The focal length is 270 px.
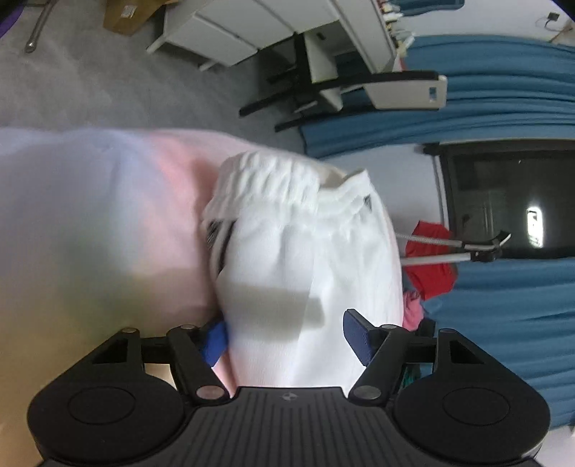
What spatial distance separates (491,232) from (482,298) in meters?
0.475

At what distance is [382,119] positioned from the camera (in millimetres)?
1609

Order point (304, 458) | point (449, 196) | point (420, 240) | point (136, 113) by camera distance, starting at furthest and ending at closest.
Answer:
point (449, 196), point (420, 240), point (136, 113), point (304, 458)

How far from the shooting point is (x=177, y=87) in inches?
36.05

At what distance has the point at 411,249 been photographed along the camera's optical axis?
1.441 meters

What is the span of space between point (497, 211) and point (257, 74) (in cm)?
187.0

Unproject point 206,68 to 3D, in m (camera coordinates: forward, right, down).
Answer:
(1.005, -0.391, -0.856)

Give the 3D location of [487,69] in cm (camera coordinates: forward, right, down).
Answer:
(118.4, 140.5, -129.4)

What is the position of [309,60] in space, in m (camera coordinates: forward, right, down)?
(1.030, 0.092, -0.889)

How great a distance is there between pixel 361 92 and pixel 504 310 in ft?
5.976

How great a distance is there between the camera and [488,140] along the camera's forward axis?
4.735 feet

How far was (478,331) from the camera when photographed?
1.493 meters

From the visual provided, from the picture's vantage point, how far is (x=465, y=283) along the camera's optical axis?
1.525 meters

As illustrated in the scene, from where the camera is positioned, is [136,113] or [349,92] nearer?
[136,113]

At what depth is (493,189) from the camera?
1492mm

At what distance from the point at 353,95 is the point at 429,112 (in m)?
0.544

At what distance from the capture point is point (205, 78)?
104.8 cm

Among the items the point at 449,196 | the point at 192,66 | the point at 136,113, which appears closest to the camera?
the point at 136,113

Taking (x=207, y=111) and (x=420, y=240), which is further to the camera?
(x=420, y=240)

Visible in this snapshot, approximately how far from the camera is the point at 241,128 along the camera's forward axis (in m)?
1.277

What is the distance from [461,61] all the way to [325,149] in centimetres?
127.8

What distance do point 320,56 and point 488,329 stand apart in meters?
2.026

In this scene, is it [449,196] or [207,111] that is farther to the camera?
[449,196]
